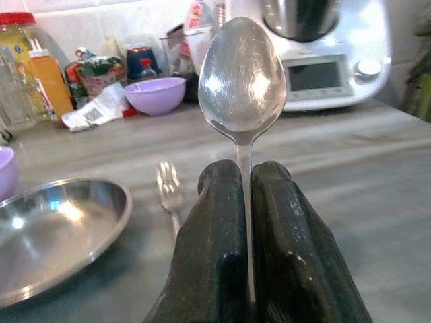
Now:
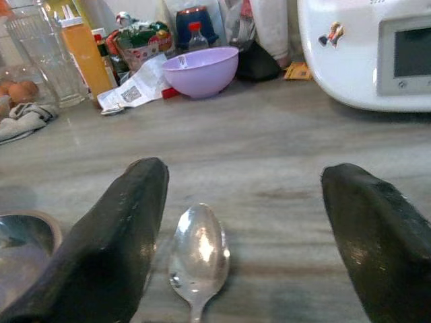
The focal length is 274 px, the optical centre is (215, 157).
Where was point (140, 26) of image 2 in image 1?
[100, 59]
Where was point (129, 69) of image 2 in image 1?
[87, 94]
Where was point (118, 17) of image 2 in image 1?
[79, 51]
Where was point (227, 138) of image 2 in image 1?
[194, 135]
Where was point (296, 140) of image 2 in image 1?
hidden
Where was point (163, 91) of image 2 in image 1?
[123, 112]
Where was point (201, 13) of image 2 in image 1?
[148, 52]
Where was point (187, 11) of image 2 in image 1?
[136, 50]
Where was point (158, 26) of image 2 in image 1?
[114, 60]
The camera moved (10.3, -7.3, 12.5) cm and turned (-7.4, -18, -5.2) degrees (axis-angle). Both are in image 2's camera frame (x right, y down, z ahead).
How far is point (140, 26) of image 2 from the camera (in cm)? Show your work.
Same point in image 1: (100, 59)
Lens distortion: small
With the camera's turn undone = (100, 59) rotated by (7.4, 18, 5.2) degrees = (199, 20)
Disparity in x = 199 - 140 = 59 px
Pixels from centre = 199 - 215 = -16 px
Depth = (focal length × move right - pixels from centre × move ahead) / disparity = (274 × 10.3 - (-16) × 12.5) / 59 = (2822.2 - (-200)) / 59 = 3022.2 / 59 = 51.2 cm
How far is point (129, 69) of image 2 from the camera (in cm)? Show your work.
Same point in image 1: (87, 94)
Lens distortion: small
With the camera's turn undone = (87, 94) rotated by (7.4, 18, 5.2) degrees = (186, 55)
Disparity in x = 186 - 129 = 57 px
Pixels from centre = 186 - 215 = -29 px
Depth = (focal length × move right - pixels from centre × move ahead) / disparity = (274 × 10.3 - (-29) × 12.5) / 57 = (2822.2 - (-362.5)) / 57 = 3184.7 / 57 = 55.9 cm
